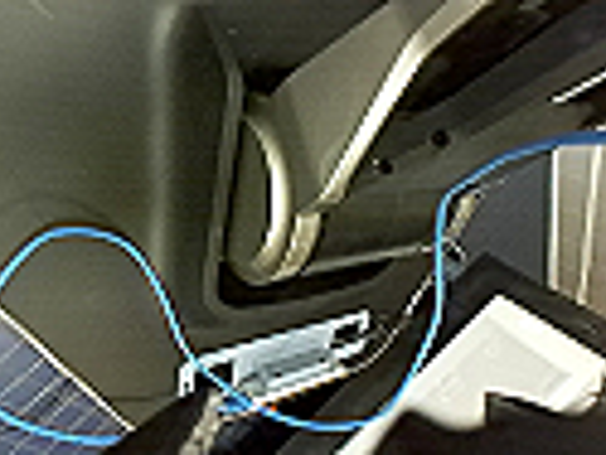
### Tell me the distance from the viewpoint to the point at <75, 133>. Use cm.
It's roughly 24.6 cm from the lens.

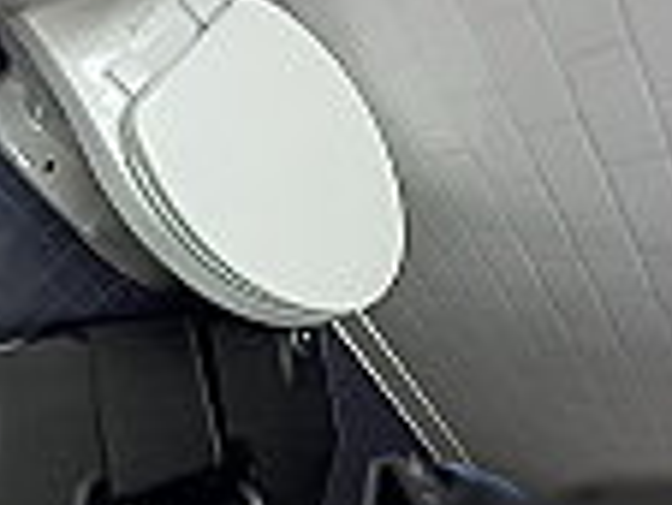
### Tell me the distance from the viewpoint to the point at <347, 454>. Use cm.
It's roughly 134.2 cm from the lens.

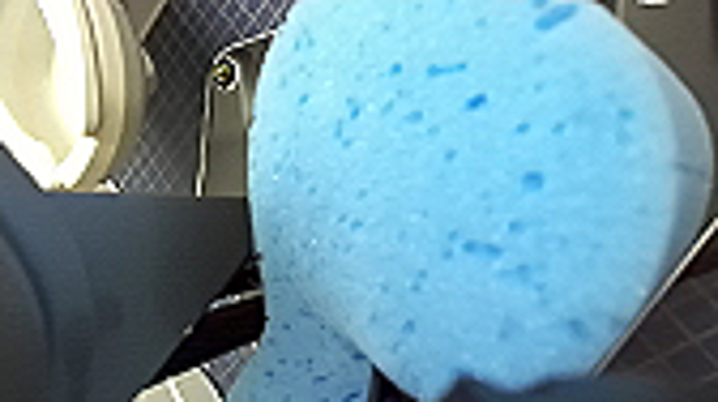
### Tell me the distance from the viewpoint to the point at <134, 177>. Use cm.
It's roughly 106.4 cm from the lens.

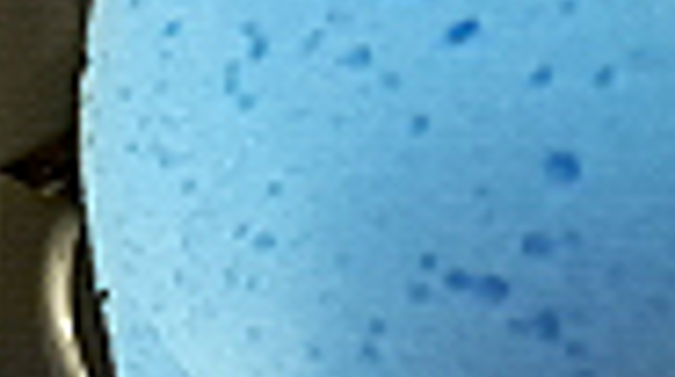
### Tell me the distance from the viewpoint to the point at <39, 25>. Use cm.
It's roughly 29.2 cm from the lens.

